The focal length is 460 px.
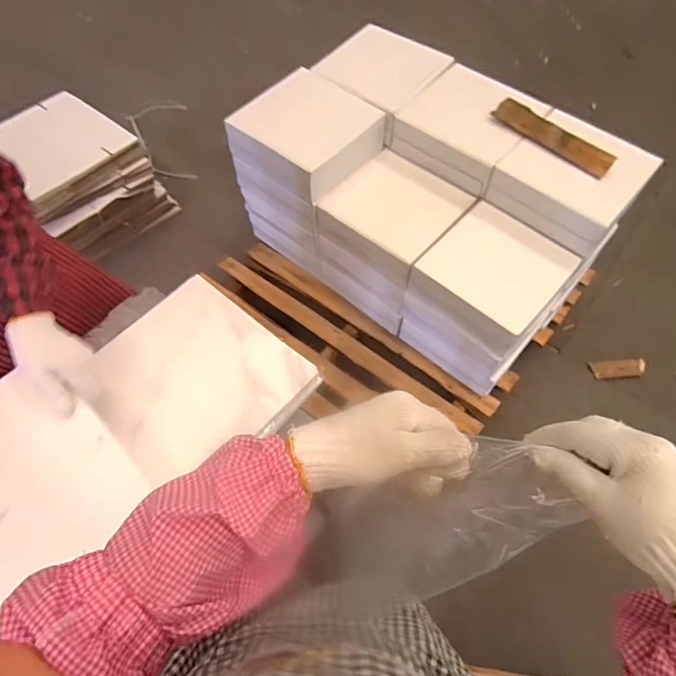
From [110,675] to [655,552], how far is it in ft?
1.122

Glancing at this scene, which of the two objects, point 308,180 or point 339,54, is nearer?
point 308,180

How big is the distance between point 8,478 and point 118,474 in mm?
124

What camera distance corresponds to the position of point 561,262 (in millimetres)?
1191

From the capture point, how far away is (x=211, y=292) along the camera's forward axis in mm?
833

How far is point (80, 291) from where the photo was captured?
0.856 m

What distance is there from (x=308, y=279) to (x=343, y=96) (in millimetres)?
540

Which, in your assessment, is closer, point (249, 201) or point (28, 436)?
point (28, 436)

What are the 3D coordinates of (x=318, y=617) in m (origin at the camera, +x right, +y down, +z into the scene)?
(-0.020, 0.309, 0.486)

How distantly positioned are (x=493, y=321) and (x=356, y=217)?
472mm

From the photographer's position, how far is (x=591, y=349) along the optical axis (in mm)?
1530

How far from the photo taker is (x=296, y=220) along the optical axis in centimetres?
142.2

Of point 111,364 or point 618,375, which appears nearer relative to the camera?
point 111,364

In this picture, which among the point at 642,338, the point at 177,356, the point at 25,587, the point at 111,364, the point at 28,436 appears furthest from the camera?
the point at 642,338

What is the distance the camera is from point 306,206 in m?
1.343

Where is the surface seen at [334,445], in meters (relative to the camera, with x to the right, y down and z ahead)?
(-0.002, 0.077, 0.324)

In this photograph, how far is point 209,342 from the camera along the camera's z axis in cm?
78.5

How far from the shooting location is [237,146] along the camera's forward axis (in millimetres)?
1361

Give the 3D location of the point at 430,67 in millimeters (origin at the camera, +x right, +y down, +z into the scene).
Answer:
(285, -817, 1470)

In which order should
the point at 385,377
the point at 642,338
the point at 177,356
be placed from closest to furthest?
the point at 177,356 → the point at 385,377 → the point at 642,338

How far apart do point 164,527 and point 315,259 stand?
124.4 cm

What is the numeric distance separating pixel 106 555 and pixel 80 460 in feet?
1.108

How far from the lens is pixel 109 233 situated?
1.705m
